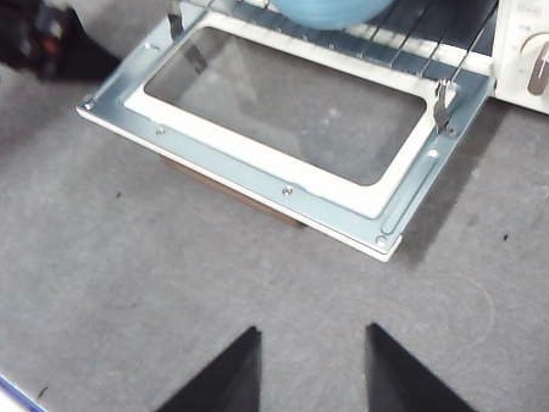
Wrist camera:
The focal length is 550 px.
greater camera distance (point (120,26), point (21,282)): point (120,26)
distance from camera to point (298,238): 40.5 cm
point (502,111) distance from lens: 42.3 cm
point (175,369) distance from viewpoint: 37.2 cm
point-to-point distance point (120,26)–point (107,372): 35.9 cm
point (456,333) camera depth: 34.2 cm
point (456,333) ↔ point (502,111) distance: 18.6 cm
